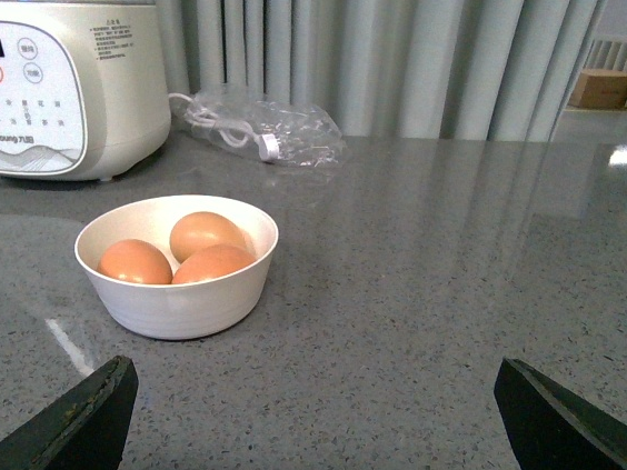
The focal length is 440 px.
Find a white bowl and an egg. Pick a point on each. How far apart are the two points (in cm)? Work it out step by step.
White bowl: at (198, 309), depth ≈ 23.2 cm
Egg: at (131, 260), depth ≈ 24.8 cm
Difference in the image plane ≈ 4.8 cm
Depth difference = 24.8 - 23.2 = 1.6 cm
Straight-line distance = √(difference in the image plane² + depth difference²) = √(4.8² + 1.6²) = 5.1 cm
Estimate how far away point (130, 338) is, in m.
0.25
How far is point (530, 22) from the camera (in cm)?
57.9
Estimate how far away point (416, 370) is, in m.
0.24
